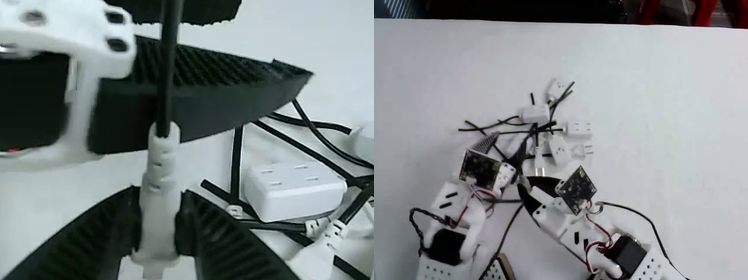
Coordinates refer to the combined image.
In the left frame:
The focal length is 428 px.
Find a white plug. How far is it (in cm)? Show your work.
Pixel: (156, 215)
Edge pixels: (139, 199), (180, 201)
Apparent size = √((180 - 139)² + (201 - 199)²) = 41 px
Physical size ≈ 1.1 cm
Depth = focal length · physical size / apparent size = 428 · 1.1 / 41 = 11.5 cm
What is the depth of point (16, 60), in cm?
8.6
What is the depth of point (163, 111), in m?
0.10
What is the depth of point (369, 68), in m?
0.34
